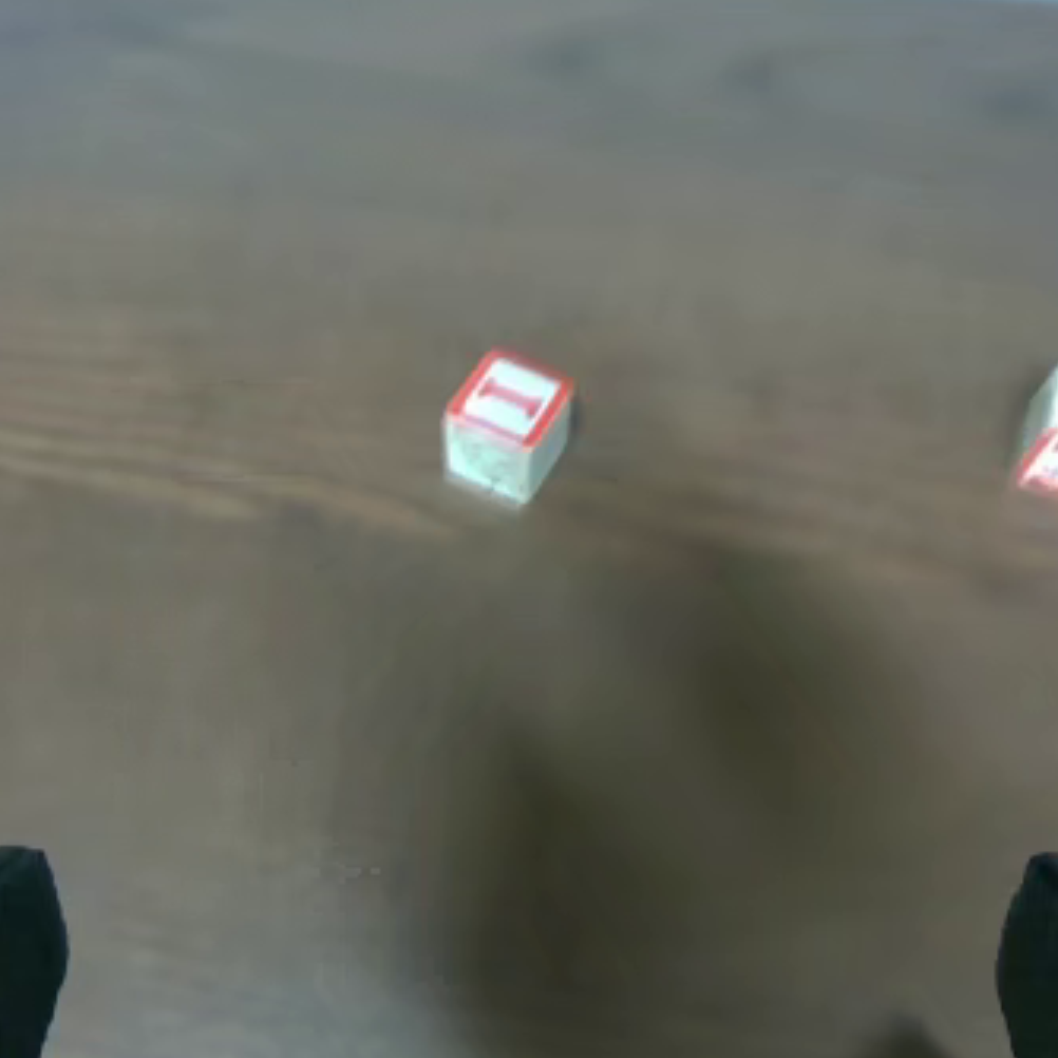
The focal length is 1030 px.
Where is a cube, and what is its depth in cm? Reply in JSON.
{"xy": [511, 403], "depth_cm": 30.8}
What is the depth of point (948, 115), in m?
0.436
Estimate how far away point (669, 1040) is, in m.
0.248
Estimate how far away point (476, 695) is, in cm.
29.3
